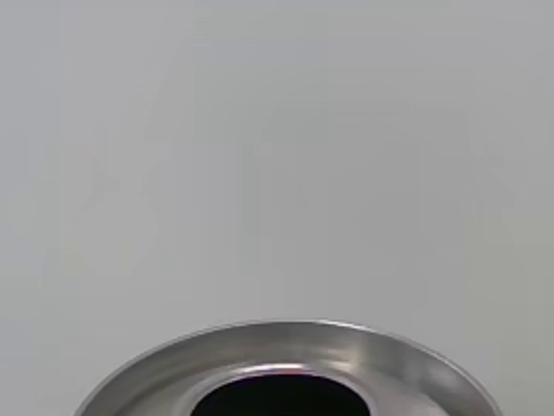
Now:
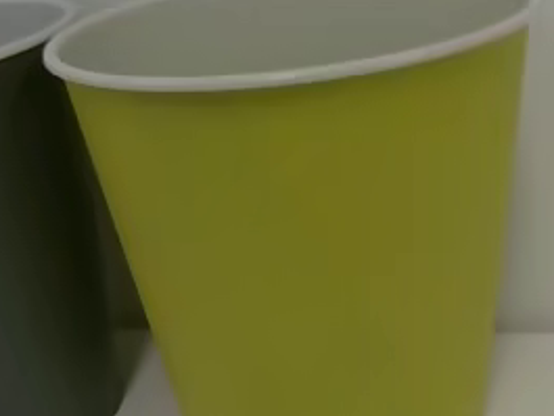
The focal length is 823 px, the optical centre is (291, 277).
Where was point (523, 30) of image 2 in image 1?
out of view
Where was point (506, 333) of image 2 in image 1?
out of view
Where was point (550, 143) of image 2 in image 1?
out of view
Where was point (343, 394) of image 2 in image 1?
out of view
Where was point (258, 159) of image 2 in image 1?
out of view
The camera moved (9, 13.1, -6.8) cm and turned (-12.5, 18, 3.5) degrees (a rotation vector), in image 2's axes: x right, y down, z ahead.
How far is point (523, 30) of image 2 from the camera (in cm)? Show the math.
Match in image 1: out of view, so can't triangulate
Depth by eye ≈ 30.1 cm
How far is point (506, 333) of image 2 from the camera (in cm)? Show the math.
Match in image 1: out of view, so can't triangulate
Depth by eye ≈ 52.0 cm
